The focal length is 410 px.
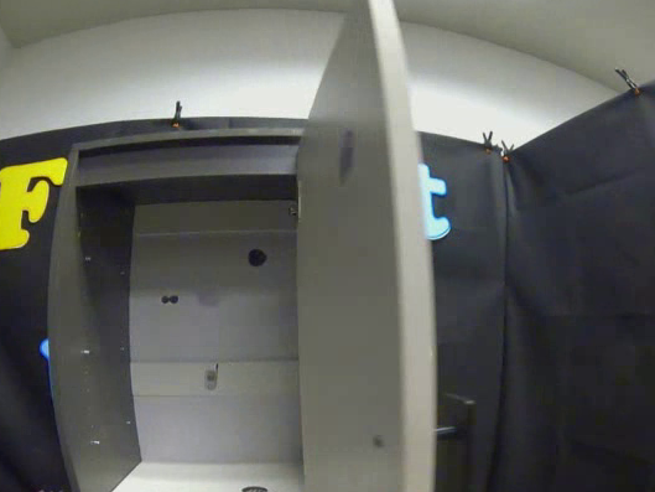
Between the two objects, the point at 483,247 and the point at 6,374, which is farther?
the point at 483,247

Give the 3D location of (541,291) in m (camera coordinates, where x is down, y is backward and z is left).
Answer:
(0.123, -1.033, -0.605)

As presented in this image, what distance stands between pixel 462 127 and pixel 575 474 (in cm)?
129.4

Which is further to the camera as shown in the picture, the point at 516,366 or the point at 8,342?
the point at 516,366

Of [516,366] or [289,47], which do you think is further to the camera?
[289,47]

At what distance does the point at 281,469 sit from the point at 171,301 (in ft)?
1.41

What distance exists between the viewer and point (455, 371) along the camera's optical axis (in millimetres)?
1054

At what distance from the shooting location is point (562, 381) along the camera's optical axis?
0.88m

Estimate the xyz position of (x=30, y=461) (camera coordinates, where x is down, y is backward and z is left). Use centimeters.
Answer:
(54.5, -66.7, 76.3)

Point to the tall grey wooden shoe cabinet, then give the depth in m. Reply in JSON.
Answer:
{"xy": [97, 364], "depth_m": 0.552}

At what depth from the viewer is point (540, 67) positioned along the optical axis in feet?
5.21

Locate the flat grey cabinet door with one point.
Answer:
[365,340]

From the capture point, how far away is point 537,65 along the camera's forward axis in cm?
159.0

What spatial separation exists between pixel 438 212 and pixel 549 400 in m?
0.70

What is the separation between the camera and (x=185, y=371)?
0.71m

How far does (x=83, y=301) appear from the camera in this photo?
0.54 meters

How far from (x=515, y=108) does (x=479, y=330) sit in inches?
40.86

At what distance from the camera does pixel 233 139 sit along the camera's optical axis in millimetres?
613

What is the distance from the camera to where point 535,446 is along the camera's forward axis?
0.90 m
